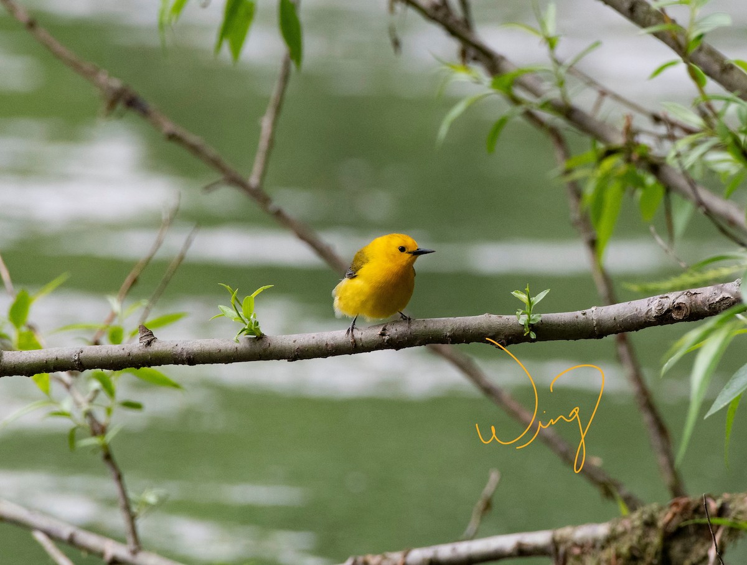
- the narrow willow leaf seen at [703, 378] grasp width: 1.0 centimeters
- the narrow willow leaf seen at [703, 378] overall length: 7.5 centimeters
